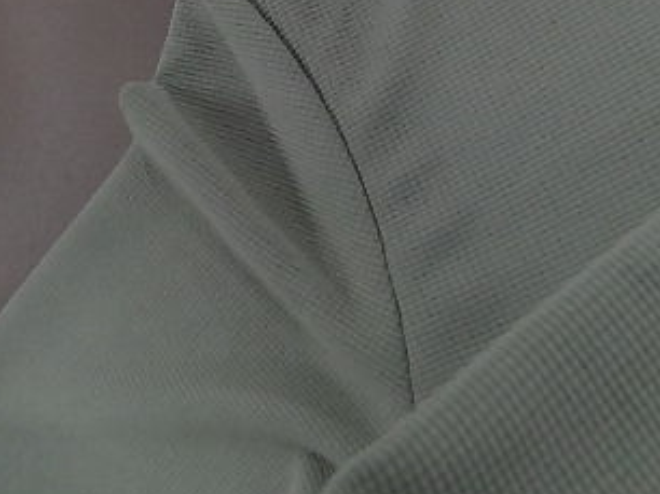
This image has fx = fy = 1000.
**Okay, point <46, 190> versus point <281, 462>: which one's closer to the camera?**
point <281, 462>

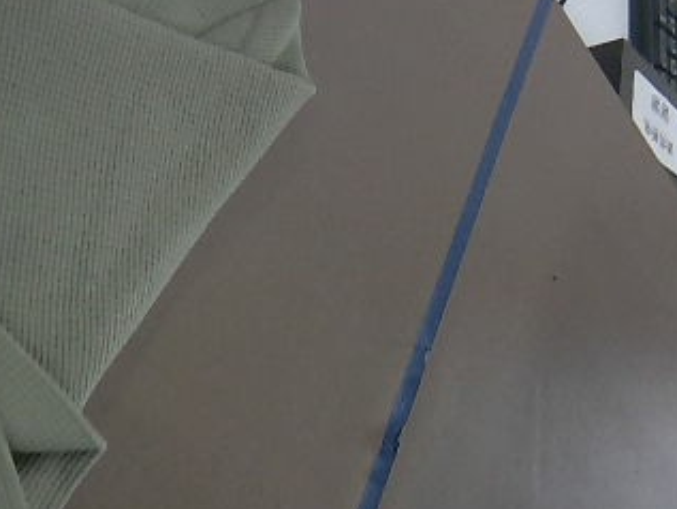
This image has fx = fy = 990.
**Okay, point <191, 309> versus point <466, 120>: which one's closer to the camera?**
point <191, 309>

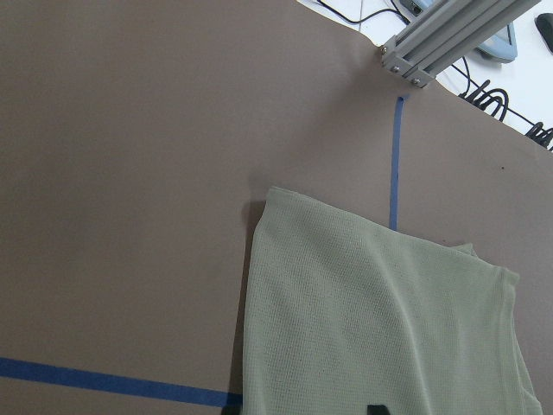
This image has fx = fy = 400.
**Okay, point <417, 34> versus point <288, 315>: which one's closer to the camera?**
point <288, 315>

